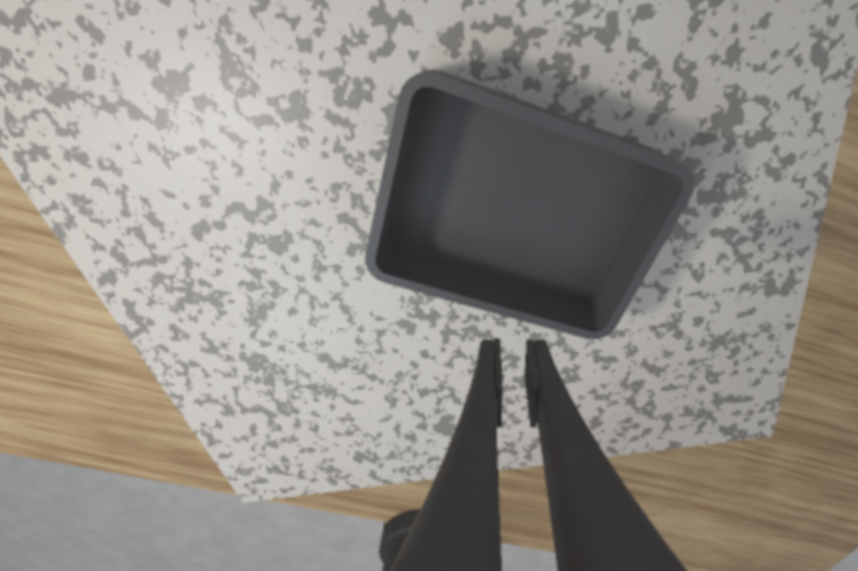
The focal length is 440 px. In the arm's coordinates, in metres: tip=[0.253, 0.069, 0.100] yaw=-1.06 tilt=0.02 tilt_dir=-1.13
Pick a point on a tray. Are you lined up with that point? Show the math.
Tray: at (519, 208)
Where the gripper would land: (496, 228)
Offset right in the image ≈ 0.014 m
Offset up in the image ≈ 0.012 m
Image right, in the arm's axes = (cos(yaw), sin(yaw)) = (cos(-1.06), sin(-1.06)) = (0.489, -0.872)
Image up, in the arm's axes = (-sin(yaw), cos(yaw)) = (0.872, 0.489)
Move = offset right · image right + offset up · image up = 0.014 · (0.489, -0.872) + 0.012 · (0.872, 0.489) = (0.017, -0.006) m
New position = tip + move = (0.253, 0.069) + (0.017, -0.006) = (0.270, 0.063) m
Length of the move = √(0.017² + (-0.006)²) = 0.018 m
Lined up (within 0.02 m)? 0.018 < 0.02, so yes
